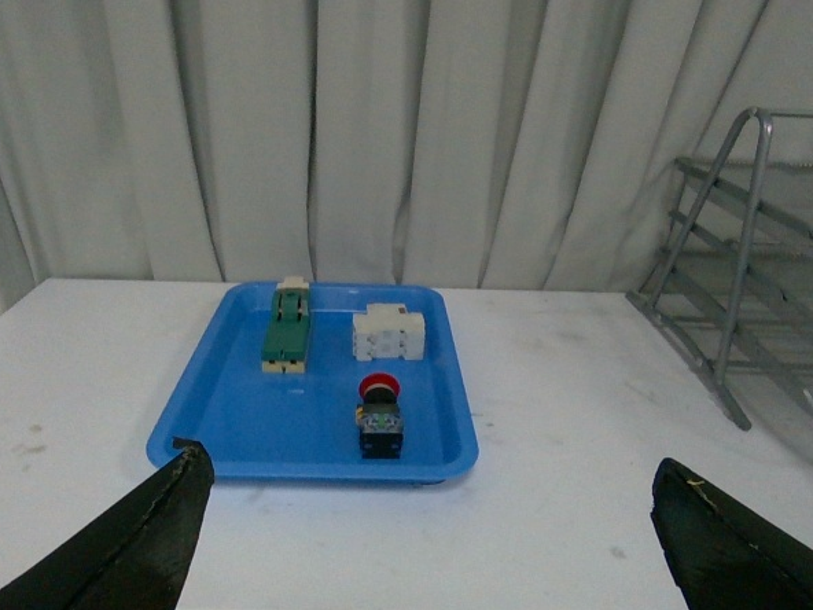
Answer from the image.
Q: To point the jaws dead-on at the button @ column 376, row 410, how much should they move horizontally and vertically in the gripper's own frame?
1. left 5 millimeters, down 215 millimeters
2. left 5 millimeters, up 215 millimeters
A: 1. left 5 millimeters, down 215 millimeters
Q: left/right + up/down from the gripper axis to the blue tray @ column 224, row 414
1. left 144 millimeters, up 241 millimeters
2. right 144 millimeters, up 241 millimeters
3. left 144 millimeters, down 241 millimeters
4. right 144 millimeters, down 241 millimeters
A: 3. left 144 millimeters, down 241 millimeters
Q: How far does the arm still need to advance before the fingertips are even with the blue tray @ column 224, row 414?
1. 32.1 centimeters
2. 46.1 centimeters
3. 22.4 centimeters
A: 1. 32.1 centimeters
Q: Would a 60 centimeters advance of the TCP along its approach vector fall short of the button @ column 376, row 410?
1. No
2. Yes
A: 1. No
